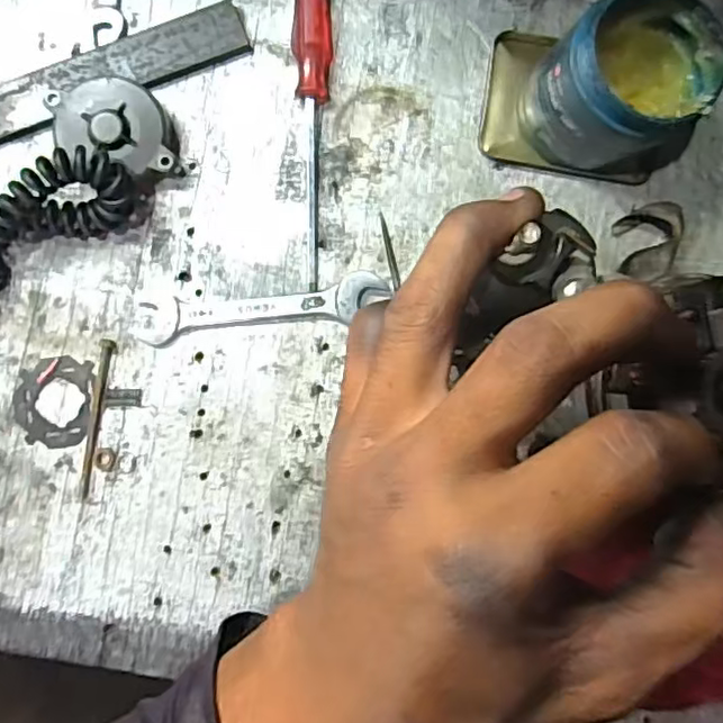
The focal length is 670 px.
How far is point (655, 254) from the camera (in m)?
0.451
